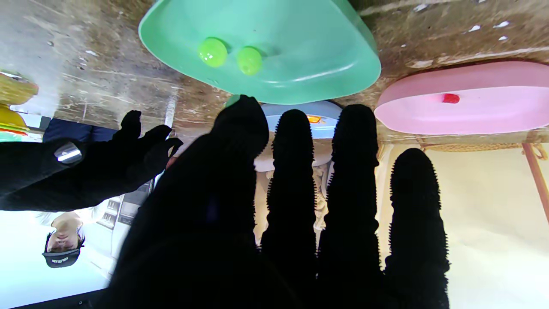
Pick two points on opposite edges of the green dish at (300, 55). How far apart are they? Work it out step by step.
True span ≈ 14.3 cm
Edges: (156, 57), (378, 57)
Span in the image = 378 - 156 = 222 px
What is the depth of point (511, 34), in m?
0.133
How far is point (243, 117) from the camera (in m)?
0.087
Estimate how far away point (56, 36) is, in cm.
19.1
